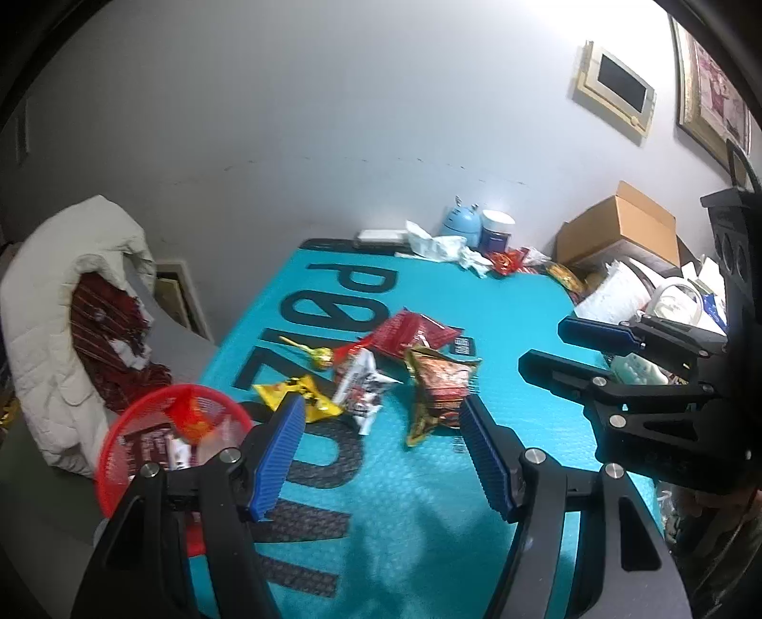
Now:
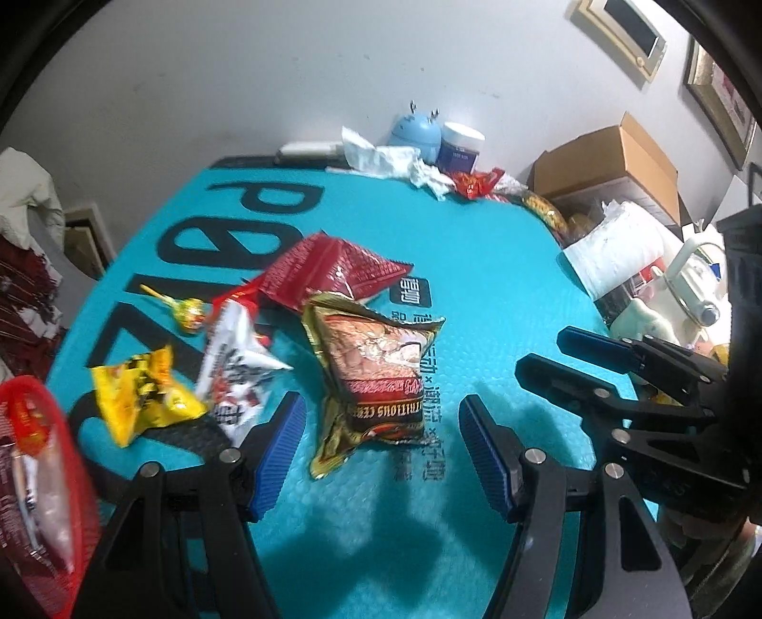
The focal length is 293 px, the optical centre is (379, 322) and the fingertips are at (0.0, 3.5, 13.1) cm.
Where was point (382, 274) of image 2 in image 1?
[445, 335]
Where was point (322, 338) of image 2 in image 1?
[416, 368]
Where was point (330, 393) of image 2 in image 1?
[418, 399]
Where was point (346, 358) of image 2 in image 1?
[429, 378]
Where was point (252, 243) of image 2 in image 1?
[354, 313]
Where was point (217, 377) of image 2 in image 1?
[352, 391]
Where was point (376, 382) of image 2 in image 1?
[445, 389]
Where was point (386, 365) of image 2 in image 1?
[450, 381]
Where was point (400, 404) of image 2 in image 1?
[457, 401]
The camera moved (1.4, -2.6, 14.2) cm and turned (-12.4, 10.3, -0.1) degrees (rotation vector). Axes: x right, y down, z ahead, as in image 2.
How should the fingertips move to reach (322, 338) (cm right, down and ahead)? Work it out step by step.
Match in image 1: (416, 368)
Lens distortion: small
Without the rotation = (416, 368) rotated by (12.4, -10.3, 0.1) degrees = (363, 304)
Disparity in x = 363 − 322 = 41 px
Pixels from centre = 363 − 379 = -16 px
Depth = (focal length × move right − pixels from centre × move ahead) / disparity = (293 × 1.4 − (-16) × 14.2) / 41 = (410.2 − (-227.2)) / 41 = 637.4 / 41 = 15.5 cm
Right of the camera = (x − centre x) × depth / focal length = (322 − 379) × 15.5 / 293 = -3.0 cm
Down from the camera = (y − centre y) × depth / focal length = (338 − 322) × 15.5 / 293 = 0.8 cm
Offset = (right, down, depth) − fingertips = (-3.0, 0.8, 15.5) − (0.0, 3.5, 13.1) = (-3.0, -2.7, 2.4) cm
Between the fingers? no
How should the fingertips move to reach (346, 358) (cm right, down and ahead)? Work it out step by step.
Match in image 1: (429, 378)
Lens distortion: small
Without the rotation = (429, 378) rotated by (12.4, -10.3, 0.1) degrees = (375, 313)
Disparity in y = 313 − 358 = -45 px
Pixels from centre = 313 − 322 = -9 px
Depth = (focal length × move down − pixels from centre × move ahead) / disparity = (293 × (-2.6) − (-9) × 14.2) / (-45) = (-761.8 − (-127.8)) / (-45) = -634 / (-45) = 14.1 cm
Right of the camera = (x − centre x) × depth / focal length = (346 − 379) × 14.1 / 293 = -1.6 cm
Down from the camera = (y − centre y) × depth / focal length = (358 − 322) × 14.1 / 293 = 1.7 cm
Offset = (right, down, depth) − fingertips = (-1.6, 1.7, 14.1) − (0.0, 3.5, 13.1) = (-1.6, -1.8, 1.0) cm
Between the fingers? maybe
